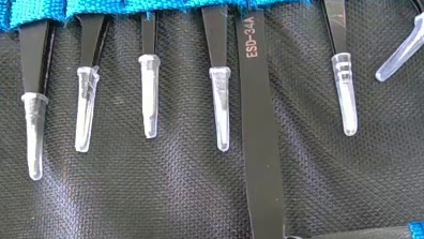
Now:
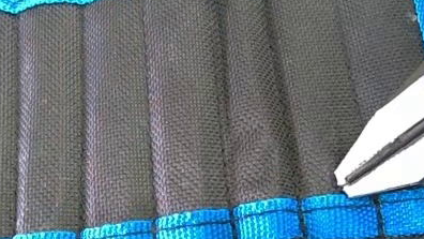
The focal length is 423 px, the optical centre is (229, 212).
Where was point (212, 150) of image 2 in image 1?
out of view
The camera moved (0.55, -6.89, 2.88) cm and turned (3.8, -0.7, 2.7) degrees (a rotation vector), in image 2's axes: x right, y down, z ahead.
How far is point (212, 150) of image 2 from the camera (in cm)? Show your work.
Match in image 1: out of view, so can't triangulate
Estimated depth ~ 10.6 cm
